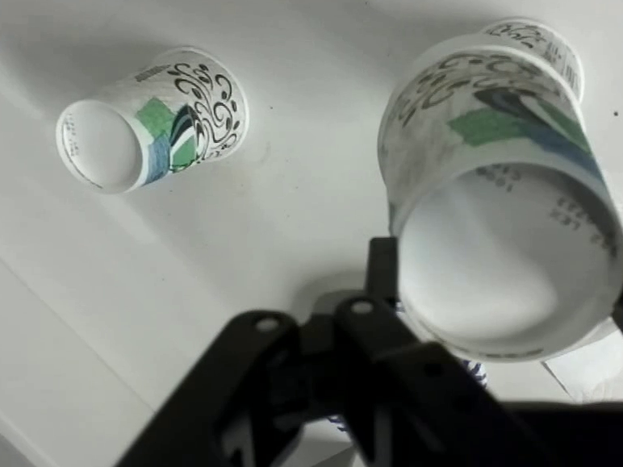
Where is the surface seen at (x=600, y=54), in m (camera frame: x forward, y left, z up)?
(0.358, -0.185, 0.116)

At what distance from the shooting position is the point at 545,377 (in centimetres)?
46.7

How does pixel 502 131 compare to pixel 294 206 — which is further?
pixel 294 206

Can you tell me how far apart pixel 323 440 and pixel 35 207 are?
13.44 inches

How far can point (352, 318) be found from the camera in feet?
0.396

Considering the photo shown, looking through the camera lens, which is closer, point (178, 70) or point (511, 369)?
point (178, 70)

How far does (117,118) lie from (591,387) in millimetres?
400

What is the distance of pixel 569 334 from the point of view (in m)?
0.158

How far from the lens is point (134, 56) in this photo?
1.540ft

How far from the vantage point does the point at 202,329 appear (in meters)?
0.567

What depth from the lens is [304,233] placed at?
0.487m

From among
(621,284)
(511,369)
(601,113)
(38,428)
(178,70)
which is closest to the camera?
(621,284)

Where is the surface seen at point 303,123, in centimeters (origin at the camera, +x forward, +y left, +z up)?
(44.6, 0.5, 8.2)

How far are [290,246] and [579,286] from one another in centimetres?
35.2

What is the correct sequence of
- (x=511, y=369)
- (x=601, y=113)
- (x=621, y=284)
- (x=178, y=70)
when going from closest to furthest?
(x=621, y=284)
(x=601, y=113)
(x=178, y=70)
(x=511, y=369)

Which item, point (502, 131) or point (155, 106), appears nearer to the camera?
point (502, 131)

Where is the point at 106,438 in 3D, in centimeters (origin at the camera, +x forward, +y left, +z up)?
(58.1, 18.5, -18.8)

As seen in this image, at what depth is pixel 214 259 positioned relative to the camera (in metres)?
0.528

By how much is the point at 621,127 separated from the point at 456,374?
0.346 metres

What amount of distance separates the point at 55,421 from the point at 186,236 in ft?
0.661

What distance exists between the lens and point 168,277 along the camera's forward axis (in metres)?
0.553

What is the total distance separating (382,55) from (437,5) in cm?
5.0

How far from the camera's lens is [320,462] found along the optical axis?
1.948 feet
